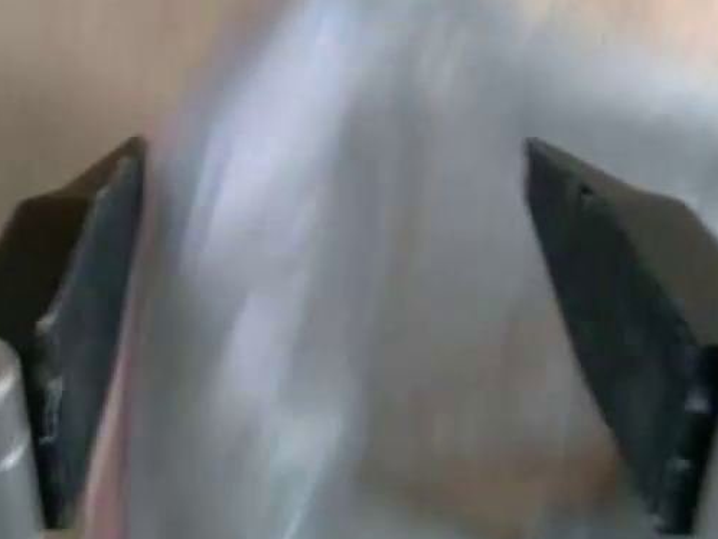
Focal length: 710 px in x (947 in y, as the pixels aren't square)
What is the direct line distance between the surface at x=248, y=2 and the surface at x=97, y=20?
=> 98 mm.
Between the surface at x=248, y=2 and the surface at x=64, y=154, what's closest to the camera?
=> The surface at x=64, y=154.
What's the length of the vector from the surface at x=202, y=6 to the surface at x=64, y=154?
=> 113 mm.
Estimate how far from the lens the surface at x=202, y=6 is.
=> 421 mm.
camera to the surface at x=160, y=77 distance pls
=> 402 mm.
